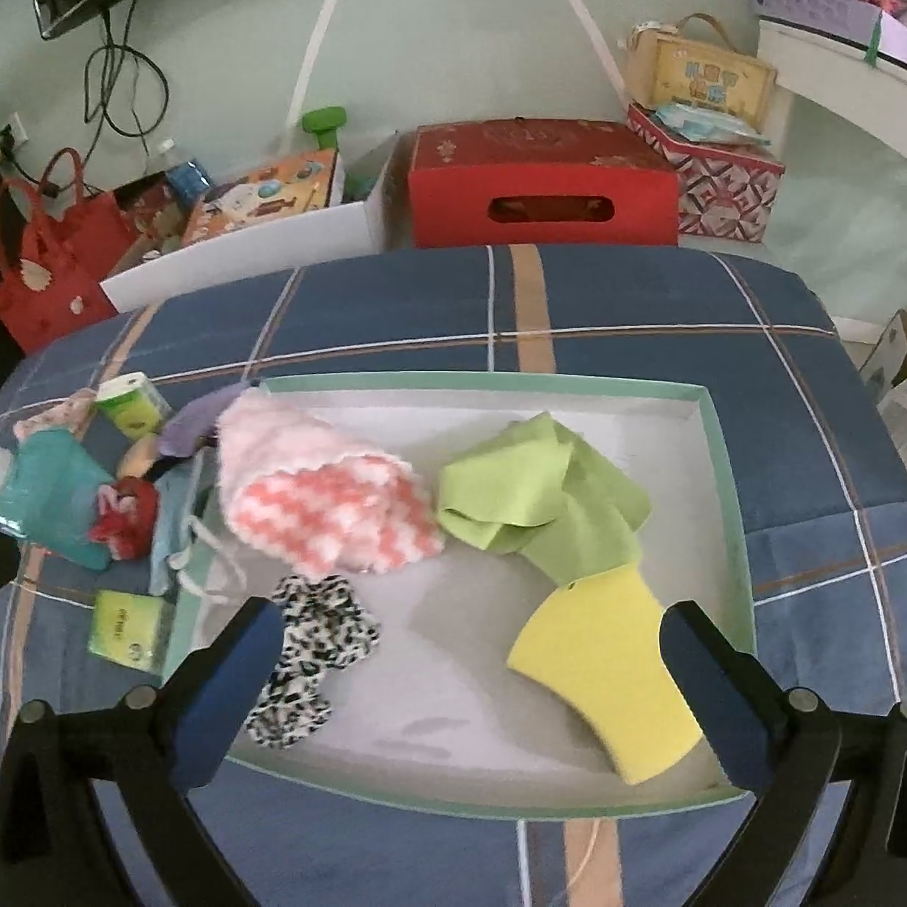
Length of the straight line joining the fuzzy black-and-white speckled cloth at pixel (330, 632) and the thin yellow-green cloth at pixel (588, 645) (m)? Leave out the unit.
0.118
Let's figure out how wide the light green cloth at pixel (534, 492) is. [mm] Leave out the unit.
96
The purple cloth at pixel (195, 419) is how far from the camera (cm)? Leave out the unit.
26.6
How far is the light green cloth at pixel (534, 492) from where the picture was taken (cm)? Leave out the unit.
23.3
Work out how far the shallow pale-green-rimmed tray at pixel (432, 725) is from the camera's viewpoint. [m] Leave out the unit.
0.195
